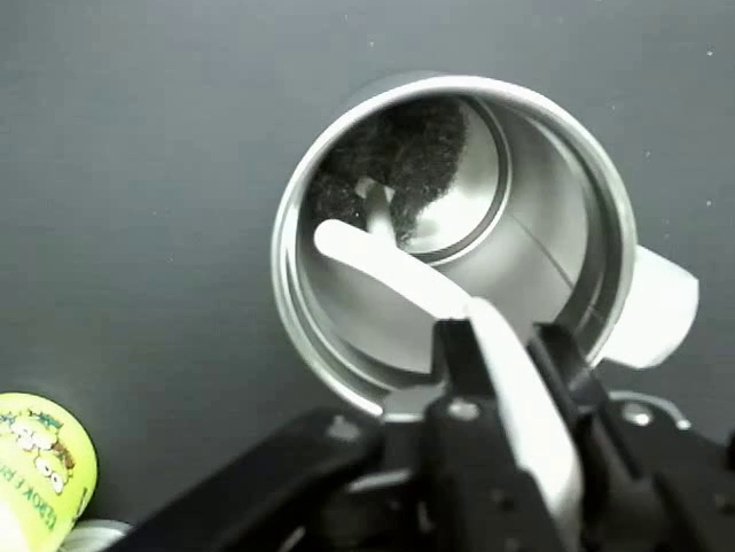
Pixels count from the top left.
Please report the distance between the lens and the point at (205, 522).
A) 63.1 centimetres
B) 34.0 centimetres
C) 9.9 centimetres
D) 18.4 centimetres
C

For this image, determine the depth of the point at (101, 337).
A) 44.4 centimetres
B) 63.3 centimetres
A

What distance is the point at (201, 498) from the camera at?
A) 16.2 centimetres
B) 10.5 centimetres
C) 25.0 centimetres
B

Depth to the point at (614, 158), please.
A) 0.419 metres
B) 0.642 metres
A

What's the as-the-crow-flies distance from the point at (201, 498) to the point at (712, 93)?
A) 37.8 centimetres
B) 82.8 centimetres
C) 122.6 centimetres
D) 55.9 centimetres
A

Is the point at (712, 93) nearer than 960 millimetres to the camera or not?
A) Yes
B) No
A

